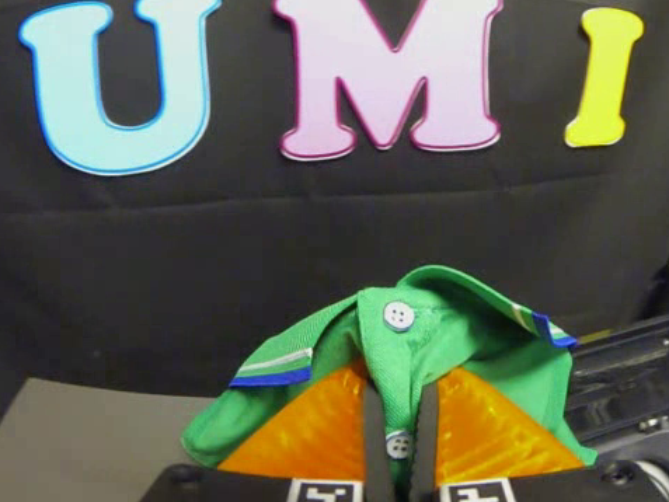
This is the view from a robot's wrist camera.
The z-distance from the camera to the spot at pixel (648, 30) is 63.4 centimeters.
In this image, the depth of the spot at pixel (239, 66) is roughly 62.1 centimeters.
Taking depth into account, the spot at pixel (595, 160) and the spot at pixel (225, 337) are 82.3 centimeters apart.
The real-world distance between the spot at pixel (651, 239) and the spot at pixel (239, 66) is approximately 98.1 centimeters.
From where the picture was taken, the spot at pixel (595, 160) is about 77.5 centimeters away.
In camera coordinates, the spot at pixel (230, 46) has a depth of 60.3 centimeters.
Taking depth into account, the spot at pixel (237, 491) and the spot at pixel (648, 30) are 98.8 centimeters apart.
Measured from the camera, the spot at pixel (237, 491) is 7.6 centimeters away.
